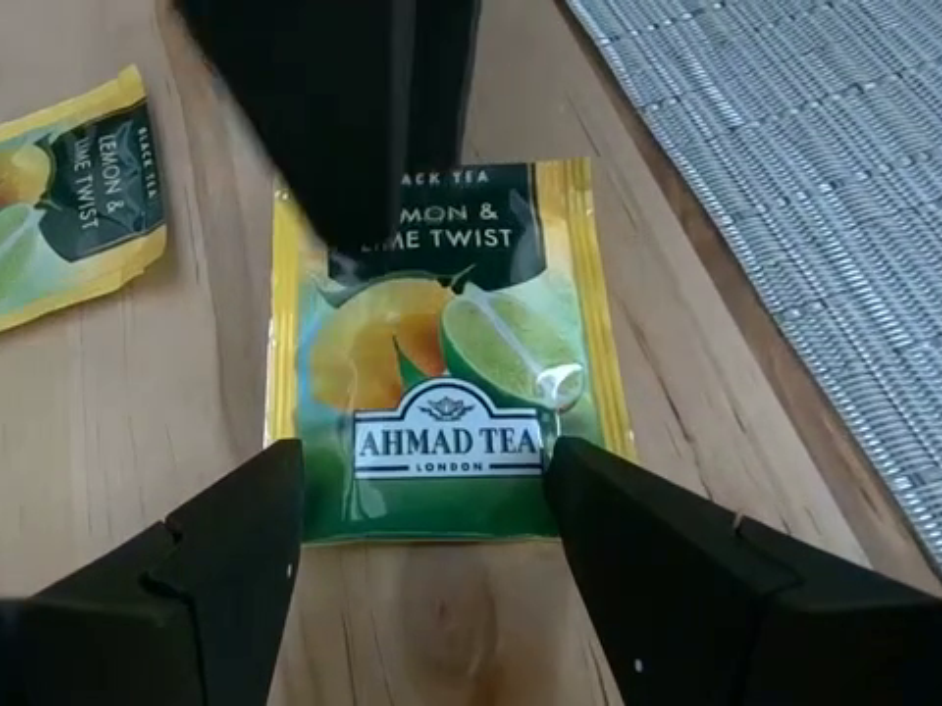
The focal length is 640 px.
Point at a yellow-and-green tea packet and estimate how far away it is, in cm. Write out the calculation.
Pixel: (444, 359)
Edge pixels: (269, 380), (612, 339)
Span in the image = sqrt((612 - 269)^2 + (380 - 339)^2) = 345 px
Actual span: about 6.2 cm
Distance = focal length * actual span / span in the image = 640 * 6.2 / 345 = 11.5 cm
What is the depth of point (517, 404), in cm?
10.9
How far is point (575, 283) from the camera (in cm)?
11.8
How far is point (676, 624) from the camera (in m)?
0.071
